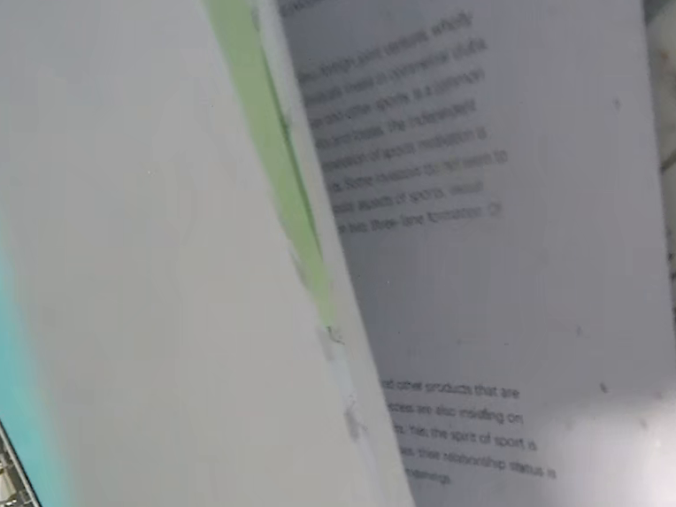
**Question:** For pixel x=519, y=70 and pixel x=351, y=94, whose distance to the camera is larger?
**Answer:** pixel x=351, y=94

**Question:** For pixel x=57, y=497 and pixel x=435, y=50, whose distance to the camera is larger?
**Answer:** pixel x=57, y=497

**Question:** Can you tell how far pixel x=563, y=299 is from the camera?
**Answer:** 12.7 cm

**Question:** Length of the straight line joining pixel x=519, y=70 and pixel x=571, y=457?
**Answer:** 8.4 cm

